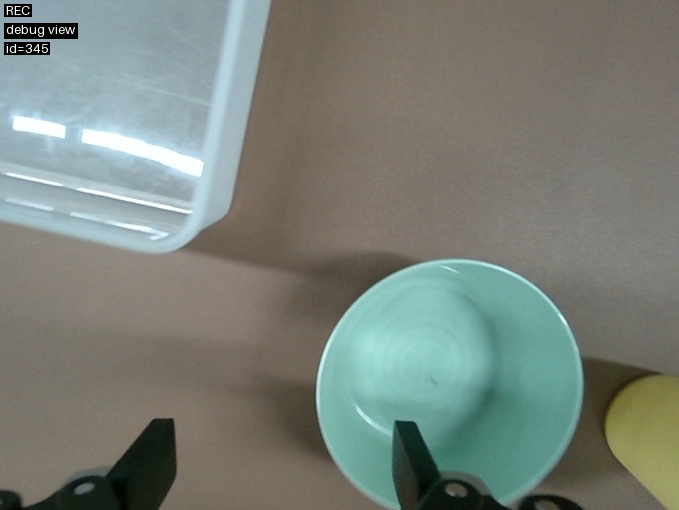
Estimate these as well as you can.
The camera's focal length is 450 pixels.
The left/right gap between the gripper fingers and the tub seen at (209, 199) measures 0.8 inches to the left.
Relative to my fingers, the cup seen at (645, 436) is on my right.
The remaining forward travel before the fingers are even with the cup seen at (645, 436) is 2.1 inches.
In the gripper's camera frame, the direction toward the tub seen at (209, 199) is up.
